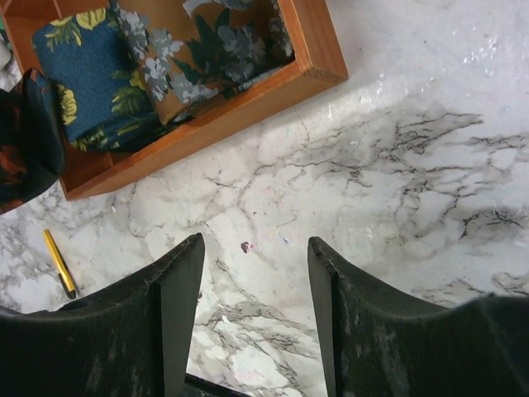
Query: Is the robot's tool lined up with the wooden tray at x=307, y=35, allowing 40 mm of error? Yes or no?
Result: No.
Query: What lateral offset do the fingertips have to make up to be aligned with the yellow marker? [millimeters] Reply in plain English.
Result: 260 mm left, roughly.
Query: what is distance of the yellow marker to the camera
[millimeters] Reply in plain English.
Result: I'd estimate 422 mm.
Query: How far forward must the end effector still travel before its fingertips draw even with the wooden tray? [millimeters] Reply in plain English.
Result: Approximately 70 mm.
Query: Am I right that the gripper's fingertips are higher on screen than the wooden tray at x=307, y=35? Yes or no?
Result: No.
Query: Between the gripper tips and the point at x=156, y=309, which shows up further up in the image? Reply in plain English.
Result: The gripper tips are further up in the image.
